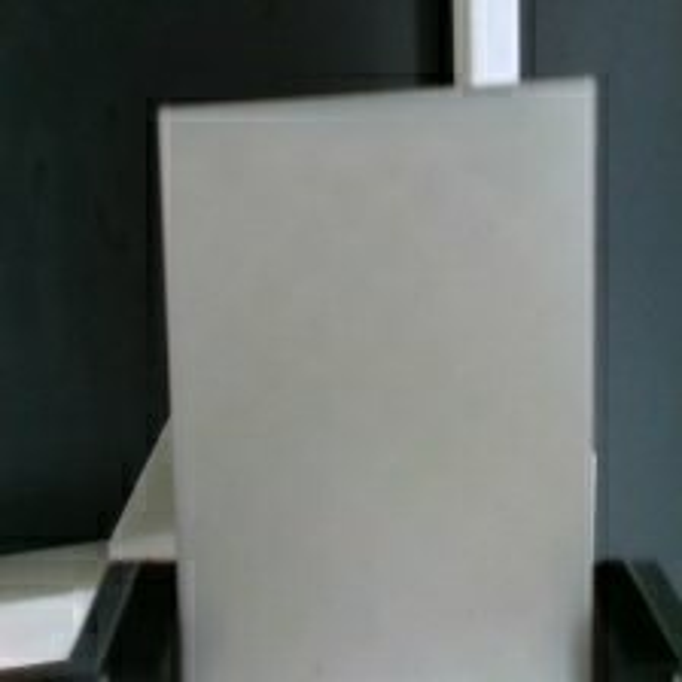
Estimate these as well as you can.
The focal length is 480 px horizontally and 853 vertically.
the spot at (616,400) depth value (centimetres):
26
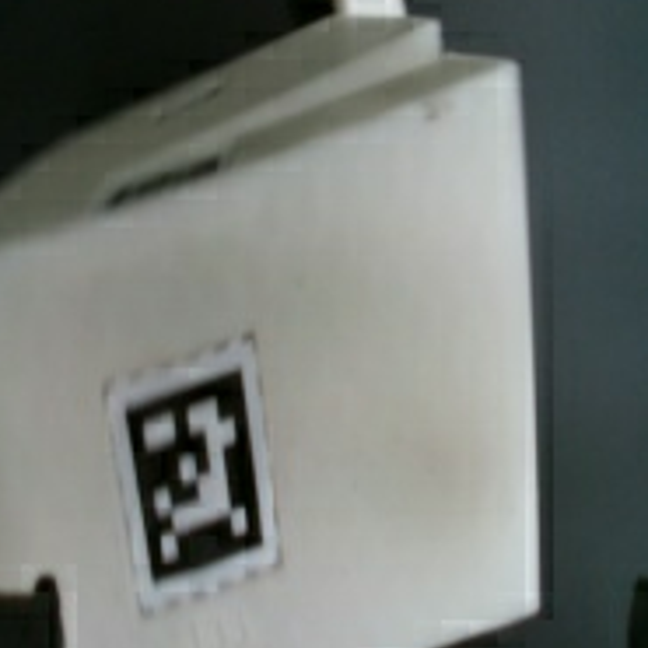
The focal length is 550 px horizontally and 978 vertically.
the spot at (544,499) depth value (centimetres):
30
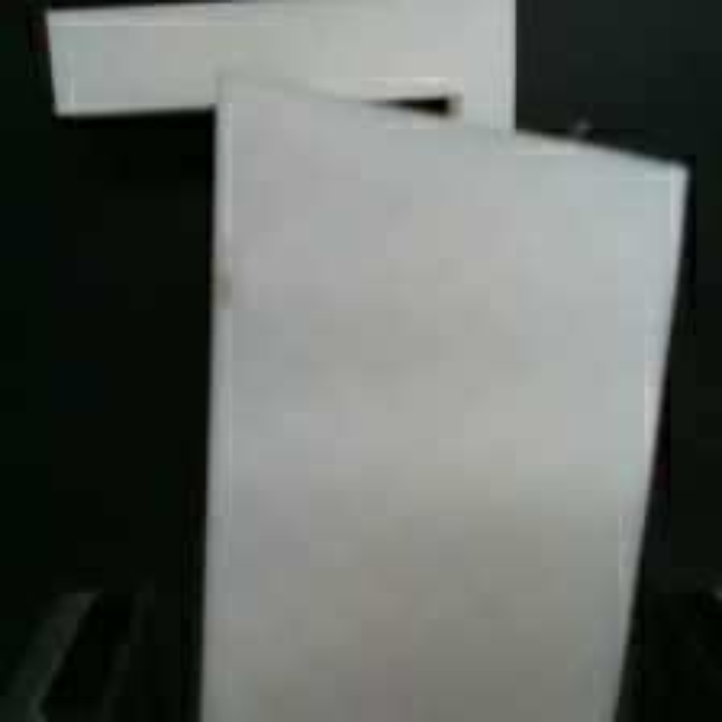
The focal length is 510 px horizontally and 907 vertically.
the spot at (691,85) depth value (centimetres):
22
